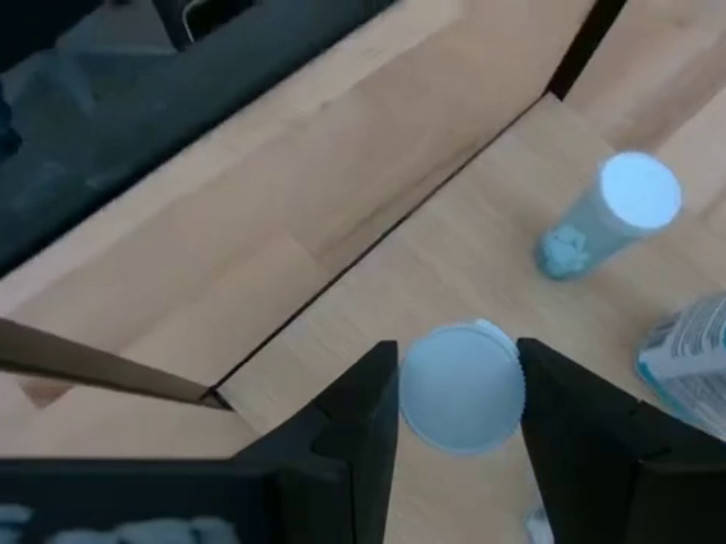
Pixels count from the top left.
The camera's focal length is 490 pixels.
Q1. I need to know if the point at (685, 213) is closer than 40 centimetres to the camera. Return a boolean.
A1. true

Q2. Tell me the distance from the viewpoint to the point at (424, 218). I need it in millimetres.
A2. 203

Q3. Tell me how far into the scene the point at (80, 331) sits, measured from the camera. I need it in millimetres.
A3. 84

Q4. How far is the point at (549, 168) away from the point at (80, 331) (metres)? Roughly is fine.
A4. 0.19

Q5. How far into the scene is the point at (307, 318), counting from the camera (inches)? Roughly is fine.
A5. 7

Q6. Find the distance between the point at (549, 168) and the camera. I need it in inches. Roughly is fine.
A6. 8

